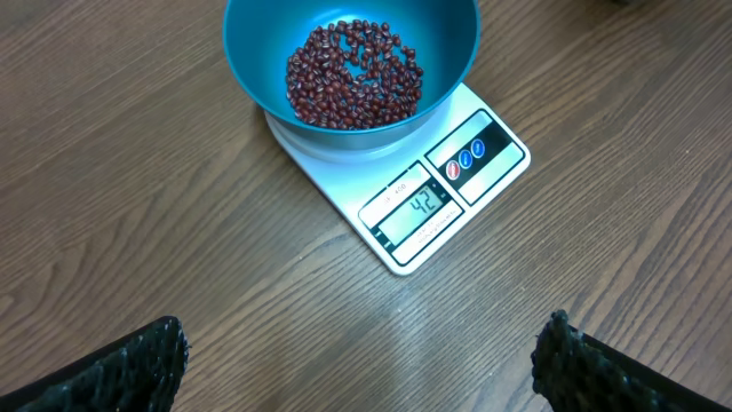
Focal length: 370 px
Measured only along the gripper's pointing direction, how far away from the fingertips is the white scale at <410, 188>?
Still 19.8 centimeters.
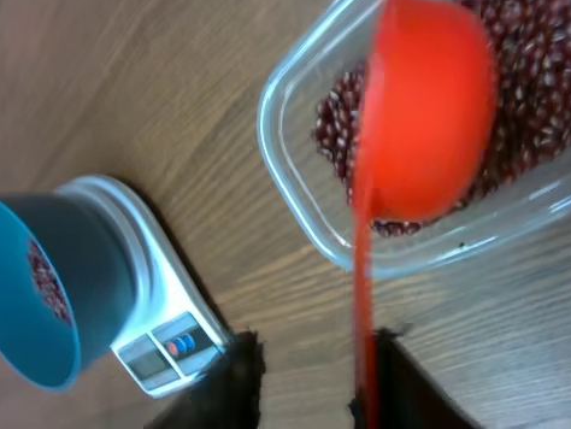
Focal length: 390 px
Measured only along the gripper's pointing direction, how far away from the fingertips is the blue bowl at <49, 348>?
Still 19.6 centimeters.
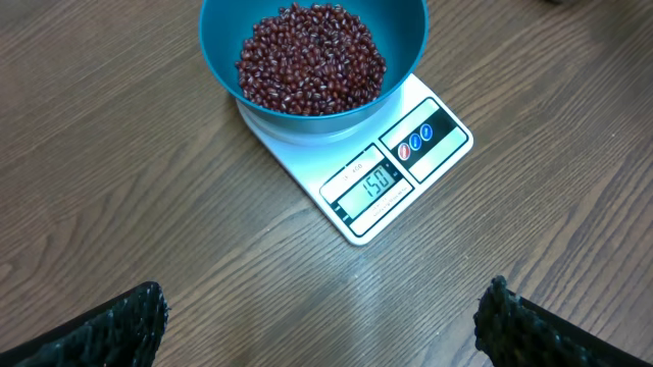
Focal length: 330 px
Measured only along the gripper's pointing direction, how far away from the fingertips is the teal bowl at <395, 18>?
Still 24.3 centimeters.
